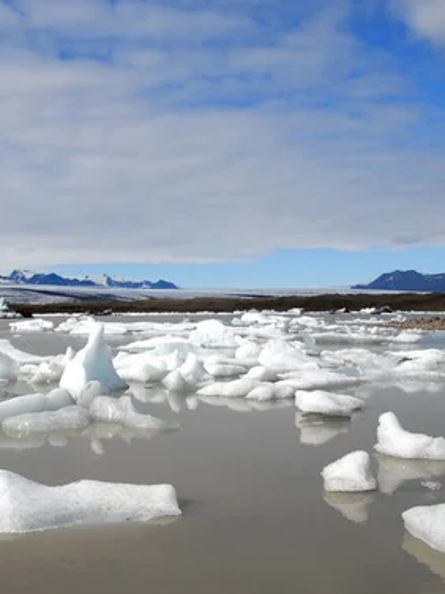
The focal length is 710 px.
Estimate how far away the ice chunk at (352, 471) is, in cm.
350.0
